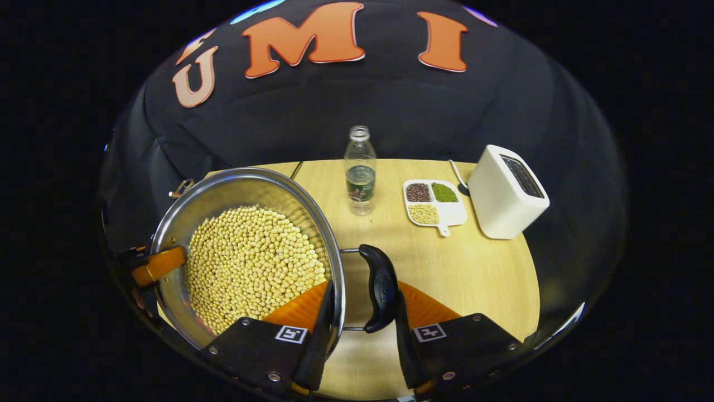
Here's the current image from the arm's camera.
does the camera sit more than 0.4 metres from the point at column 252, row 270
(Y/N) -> N
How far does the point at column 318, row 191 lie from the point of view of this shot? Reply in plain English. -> Roughly 0.477 metres.
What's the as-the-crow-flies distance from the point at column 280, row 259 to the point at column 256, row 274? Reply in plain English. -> Estimated: 0.036 metres.
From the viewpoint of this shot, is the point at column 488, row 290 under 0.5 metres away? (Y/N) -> Y
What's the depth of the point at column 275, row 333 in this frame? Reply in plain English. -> Roughly 0.067 metres from the viewpoint.
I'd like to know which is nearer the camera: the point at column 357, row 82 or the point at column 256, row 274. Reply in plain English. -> The point at column 256, row 274 is closer.
